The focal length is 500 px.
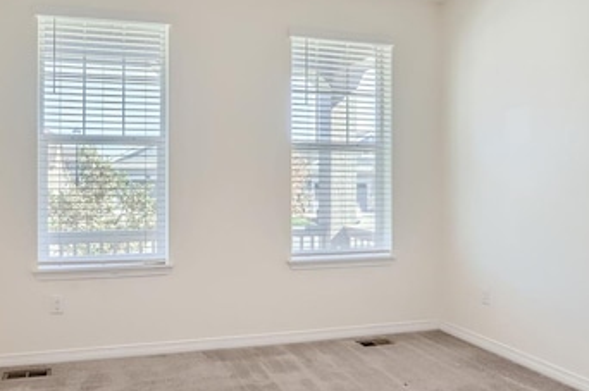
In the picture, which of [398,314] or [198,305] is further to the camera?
[398,314]

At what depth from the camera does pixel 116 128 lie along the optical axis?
127 inches

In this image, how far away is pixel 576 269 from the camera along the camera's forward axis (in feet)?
10.4

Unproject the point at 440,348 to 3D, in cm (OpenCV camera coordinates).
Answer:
(101, 108, 375)

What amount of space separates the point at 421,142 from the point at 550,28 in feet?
3.94

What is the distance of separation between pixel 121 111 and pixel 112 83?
192 millimetres

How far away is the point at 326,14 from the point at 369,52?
0.47 metres

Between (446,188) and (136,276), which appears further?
(446,188)

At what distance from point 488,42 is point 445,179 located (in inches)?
42.6

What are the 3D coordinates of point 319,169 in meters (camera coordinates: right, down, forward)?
(0.17, -0.20, 3.84)

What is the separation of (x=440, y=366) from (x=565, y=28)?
7.29ft

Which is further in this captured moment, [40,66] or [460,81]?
[460,81]

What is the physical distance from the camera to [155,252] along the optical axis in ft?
11.1

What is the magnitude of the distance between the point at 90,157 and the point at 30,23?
93 cm

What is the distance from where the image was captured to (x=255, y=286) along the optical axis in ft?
11.9

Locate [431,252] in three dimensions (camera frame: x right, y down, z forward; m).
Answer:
(1.08, 0.45, 4.22)

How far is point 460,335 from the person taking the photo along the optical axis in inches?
158

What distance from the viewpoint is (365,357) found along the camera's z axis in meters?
3.50

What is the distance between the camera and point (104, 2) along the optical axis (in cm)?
315

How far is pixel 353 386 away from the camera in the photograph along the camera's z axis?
9.87 ft

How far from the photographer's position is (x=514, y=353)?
358 cm
